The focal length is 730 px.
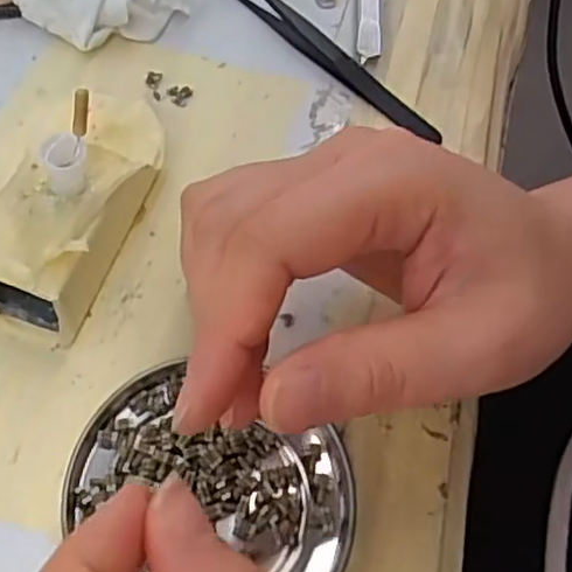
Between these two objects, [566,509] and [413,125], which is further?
[566,509]

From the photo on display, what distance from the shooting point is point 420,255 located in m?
0.182

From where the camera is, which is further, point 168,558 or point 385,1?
point 385,1

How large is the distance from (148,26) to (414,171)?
179 mm

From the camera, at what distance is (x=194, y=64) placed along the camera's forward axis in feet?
0.999

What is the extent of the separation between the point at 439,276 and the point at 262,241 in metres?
0.049

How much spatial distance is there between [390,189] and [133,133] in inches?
4.21

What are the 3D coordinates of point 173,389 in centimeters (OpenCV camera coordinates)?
(-3.5, 3.1, 23.3)

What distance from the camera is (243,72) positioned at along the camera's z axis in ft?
1.005

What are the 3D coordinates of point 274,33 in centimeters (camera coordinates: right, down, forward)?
(-0.5, -11.4, 32.0)

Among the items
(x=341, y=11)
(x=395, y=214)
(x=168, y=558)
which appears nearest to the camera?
(x=168, y=558)

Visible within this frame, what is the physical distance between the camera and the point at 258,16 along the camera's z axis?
321mm

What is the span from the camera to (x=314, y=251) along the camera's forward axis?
0.167 m

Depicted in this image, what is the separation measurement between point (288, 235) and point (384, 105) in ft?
0.516

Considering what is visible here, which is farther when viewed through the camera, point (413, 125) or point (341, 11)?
point (341, 11)

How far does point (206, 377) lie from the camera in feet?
0.534

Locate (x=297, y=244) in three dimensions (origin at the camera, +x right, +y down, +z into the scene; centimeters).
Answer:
(0.2, -1.0, 16.4)

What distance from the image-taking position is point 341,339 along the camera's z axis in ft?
0.551

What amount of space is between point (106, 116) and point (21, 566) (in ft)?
0.454

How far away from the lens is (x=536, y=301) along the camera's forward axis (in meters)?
0.183

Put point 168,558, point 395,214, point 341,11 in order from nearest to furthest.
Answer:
1. point 168,558
2. point 395,214
3. point 341,11

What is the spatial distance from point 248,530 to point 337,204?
0.329 ft

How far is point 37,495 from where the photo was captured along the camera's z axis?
217 mm
